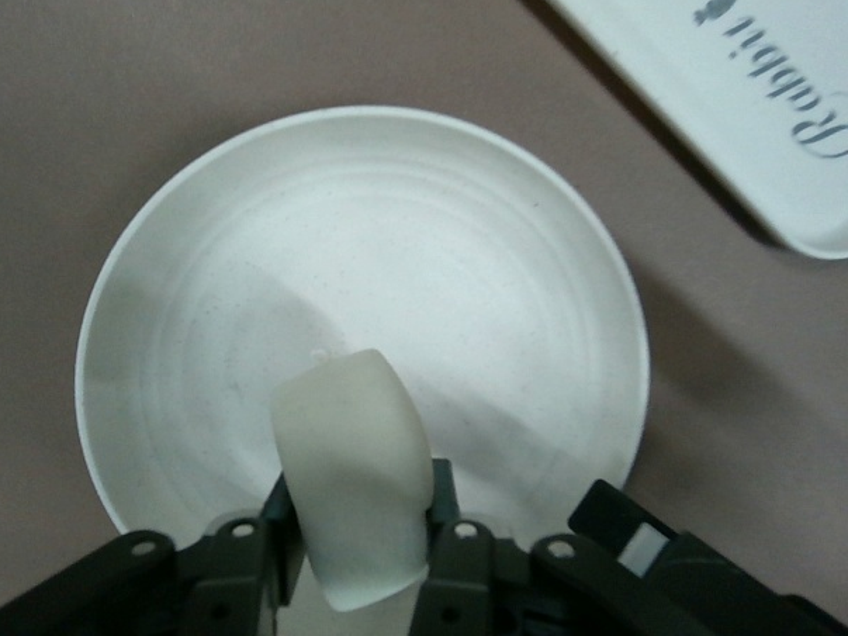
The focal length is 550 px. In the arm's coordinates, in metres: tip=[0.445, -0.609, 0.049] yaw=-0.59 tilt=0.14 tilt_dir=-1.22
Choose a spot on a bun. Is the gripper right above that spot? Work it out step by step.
Bun: at (353, 488)
Spot straight below the gripper: (368, 510)
Offset right in the picture ≈ -0.004 m
Offset up in the picture ≈ 0.024 m
Picture right, in the arm's axes = (cos(yaw), sin(yaw)) = (cos(-0.59), sin(-0.59)) = (0.831, -0.556)
Picture up, in the arm's axes = (-sin(yaw), cos(yaw)) = (0.556, 0.831)
Move = offset right · picture right + offset up · picture up = -0.004 · (0.831, -0.556) + 0.024 · (0.556, 0.831) = (0.010, 0.022) m
Goal = tip + move = (0.445, -0.609) + (0.010, 0.022) = (0.455, -0.587) m
Distance to move = √(0.010² + 0.022²) = 0.024 m
Lined up (within 0.02 m)? 0.024 ≥ 0.02, so no
